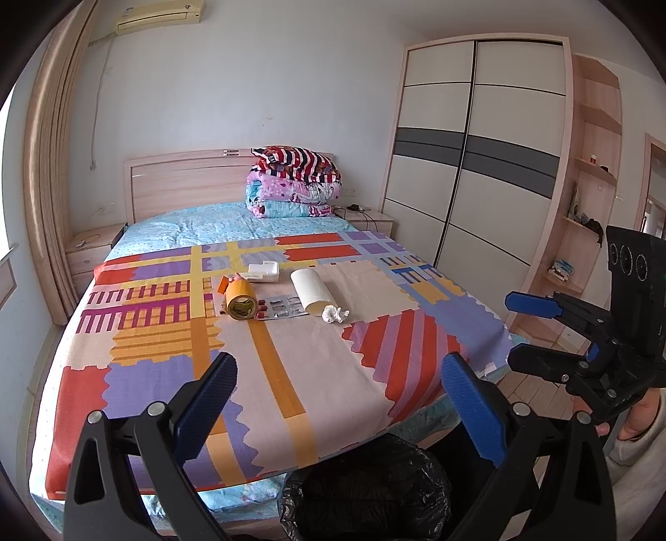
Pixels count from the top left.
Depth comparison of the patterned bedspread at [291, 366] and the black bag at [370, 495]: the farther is the black bag.
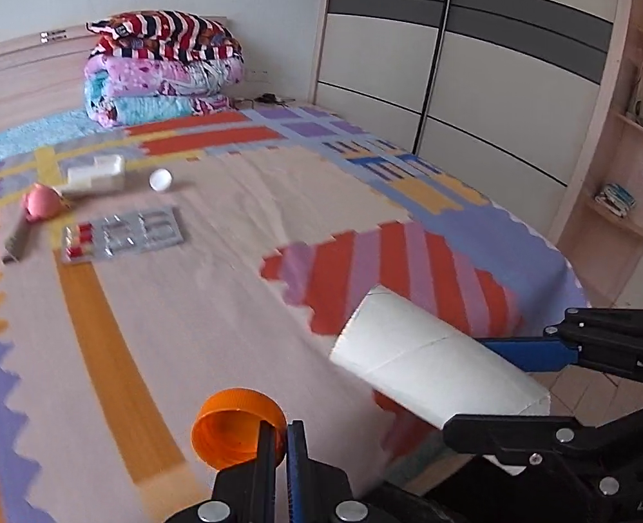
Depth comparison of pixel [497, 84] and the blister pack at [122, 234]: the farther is pixel [497, 84].
